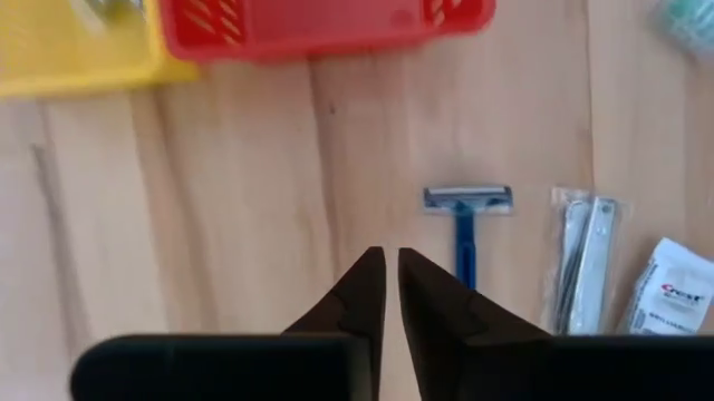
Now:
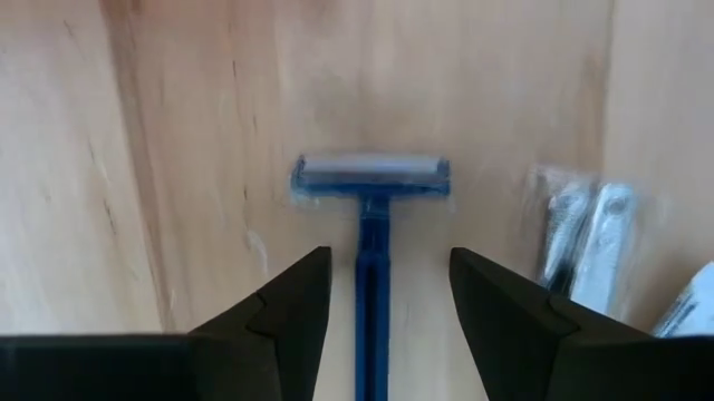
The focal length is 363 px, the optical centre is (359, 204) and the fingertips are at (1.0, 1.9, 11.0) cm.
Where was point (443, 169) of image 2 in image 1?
[507, 191]
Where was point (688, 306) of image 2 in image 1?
[653, 266]
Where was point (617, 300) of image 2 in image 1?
[611, 266]
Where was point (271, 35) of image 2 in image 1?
[404, 122]
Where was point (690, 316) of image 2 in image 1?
[655, 271]
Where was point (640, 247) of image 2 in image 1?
[622, 233]
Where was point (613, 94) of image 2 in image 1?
[596, 145]
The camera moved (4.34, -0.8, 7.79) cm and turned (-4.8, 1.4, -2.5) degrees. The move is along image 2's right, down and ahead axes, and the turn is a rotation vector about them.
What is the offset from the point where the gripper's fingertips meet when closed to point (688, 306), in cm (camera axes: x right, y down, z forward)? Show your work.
In image 1: (653, 266)
Lens distortion: small
Corrected for the turn = (653, 266) rotated by (4.8, -1.4, 2.5) degrees = (633, 246)
Disparity in y = 246 − 306 = -60 px
Pixels from centre = 246 − 204 = 42 px
Depth = (focal length × move down − pixels from centre × move ahead) / disparity = (363 × (-0.8) − 42 × 7.79) / (-60) = (-290.4 − 327.18) / (-60) = -617.58 / (-60) = 10.3 cm
Right of the camera ≈ 9.5 cm
Down from the camera ≈ 3.0 cm
Offset = (right, down, depth) − fingertips = (9.5, 3.0, 10.3) − (1.0, 1.9, 11.0) = (8.5, 1.1, -0.7) cm
If I closed now, would that point be between the fingertips? no
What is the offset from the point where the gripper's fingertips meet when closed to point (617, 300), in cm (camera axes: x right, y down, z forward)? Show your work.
In image 1: (611, 266)
Lens distortion: small
Corrected for the turn = (611, 266) rotated by (4.8, -1.4, 2.5) degrees = (593, 245)
Disparity in y = 245 − 300 = -55 px
Pixels from centre = 245 − 204 = 41 px
Depth = (focal length × move down − pixels from centre × move ahead) / disparity = (363 × (-0.8) − 41 × 7.79) / (-55) = (-290.4 − 319.39) / (-55) = -609.79 / (-55) = 11.1 cm
Right of the camera = (x − centre x) × depth / focal length = (617 − 359) × 11.1 / 363 = 7.9 cm
Down from the camera = (y − centre y) × depth / focal length = (300 − 204) × 11.1 / 363 = 2.9 cm
Offset = (right, down, depth) − fingertips = (7.9, 2.9, 11.1) − (1.0, 1.9, 11.0) = (6.9, 1.0, 0.1) cm
If I closed now, would that point be between the fingertips? no
